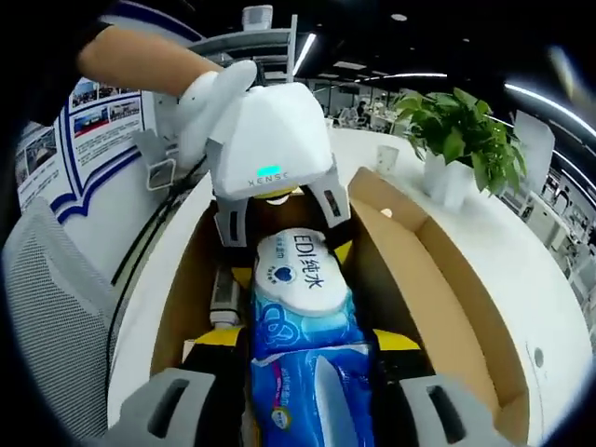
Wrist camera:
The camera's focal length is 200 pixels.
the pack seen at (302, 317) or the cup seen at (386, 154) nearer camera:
the pack
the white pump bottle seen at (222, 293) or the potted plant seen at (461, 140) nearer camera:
the white pump bottle
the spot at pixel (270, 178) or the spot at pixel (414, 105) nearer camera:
the spot at pixel (270, 178)
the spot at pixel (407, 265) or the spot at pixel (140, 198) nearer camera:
the spot at pixel (407, 265)
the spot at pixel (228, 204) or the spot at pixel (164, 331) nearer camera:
the spot at pixel (164, 331)
